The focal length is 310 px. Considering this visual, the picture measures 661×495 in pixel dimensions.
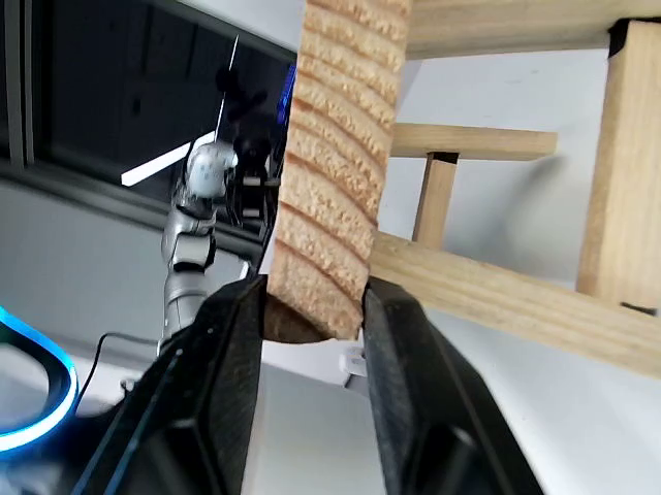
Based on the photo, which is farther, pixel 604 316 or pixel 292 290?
pixel 604 316

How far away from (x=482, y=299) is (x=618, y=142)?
86mm

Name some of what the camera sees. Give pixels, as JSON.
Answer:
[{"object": "crossbar", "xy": [485, 139]}]

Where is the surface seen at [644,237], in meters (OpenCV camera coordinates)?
(0.131, -0.011, 0.127)

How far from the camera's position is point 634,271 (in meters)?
0.128

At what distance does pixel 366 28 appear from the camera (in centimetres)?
9.7

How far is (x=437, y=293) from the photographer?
0.433 feet

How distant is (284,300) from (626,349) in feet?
0.455

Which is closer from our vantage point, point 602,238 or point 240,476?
point 240,476

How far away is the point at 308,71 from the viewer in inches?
3.80

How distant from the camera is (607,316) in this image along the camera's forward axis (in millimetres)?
125

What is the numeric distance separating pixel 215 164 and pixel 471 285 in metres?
0.374

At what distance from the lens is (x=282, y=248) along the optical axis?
0.297 feet

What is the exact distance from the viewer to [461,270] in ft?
0.434

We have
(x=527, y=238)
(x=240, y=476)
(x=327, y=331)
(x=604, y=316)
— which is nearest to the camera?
(x=240, y=476)

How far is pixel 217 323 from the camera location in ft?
0.225

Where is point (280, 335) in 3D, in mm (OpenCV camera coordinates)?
(-13, 21, 90)

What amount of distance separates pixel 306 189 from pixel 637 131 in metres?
0.144
